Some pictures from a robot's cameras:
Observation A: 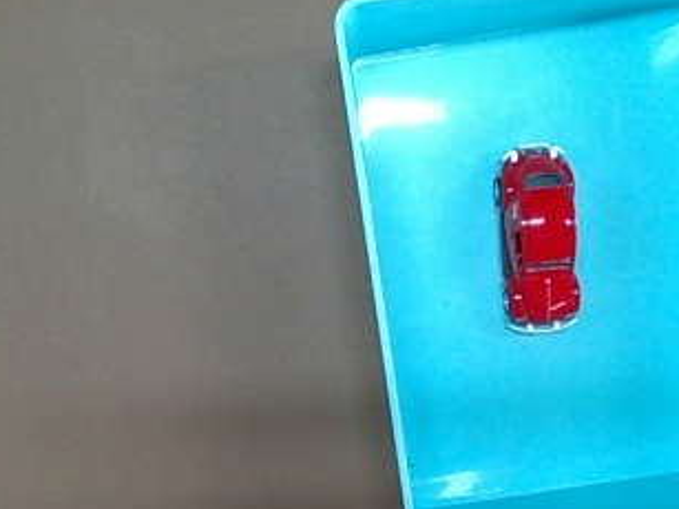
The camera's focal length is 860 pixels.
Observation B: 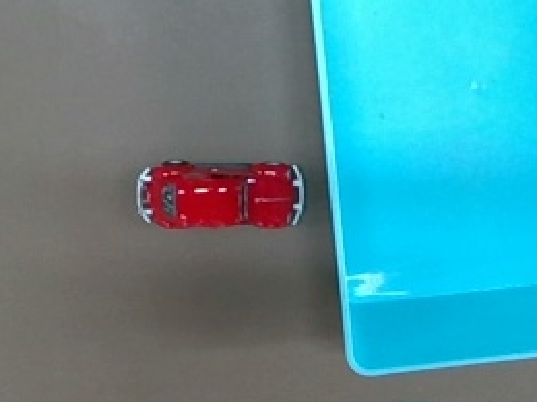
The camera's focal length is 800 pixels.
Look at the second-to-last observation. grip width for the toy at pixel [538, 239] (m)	0.043
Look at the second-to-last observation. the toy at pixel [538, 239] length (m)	0.108
